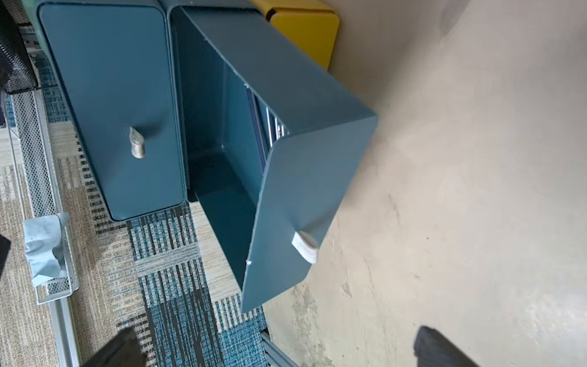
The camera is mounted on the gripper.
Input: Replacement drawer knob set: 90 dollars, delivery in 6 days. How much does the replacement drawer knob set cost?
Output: The replacement drawer knob set costs 90 dollars.
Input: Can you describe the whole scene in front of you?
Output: Blue drawers with small pale knobs sit beside a plain beige surface, and one of them is pulled out. A yellow unit is partly visible at the top, and a patterned carpet in blue, beige and dark tones shows on the left. A strip of metal mesh and something pale blue, like crumpled cloth or paper, are also on the left.
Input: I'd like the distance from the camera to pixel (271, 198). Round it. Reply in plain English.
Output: Roughly 15 centimeters.
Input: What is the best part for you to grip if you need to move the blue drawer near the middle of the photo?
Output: Grip the small pale knob on its front and move it gently in a straight line.
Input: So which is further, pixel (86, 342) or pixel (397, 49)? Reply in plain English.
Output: Farther: pixel (86, 342)
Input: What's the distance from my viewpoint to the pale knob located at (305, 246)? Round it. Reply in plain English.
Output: Its depth is about 19 centimeters.
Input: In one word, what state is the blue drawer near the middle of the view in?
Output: Open
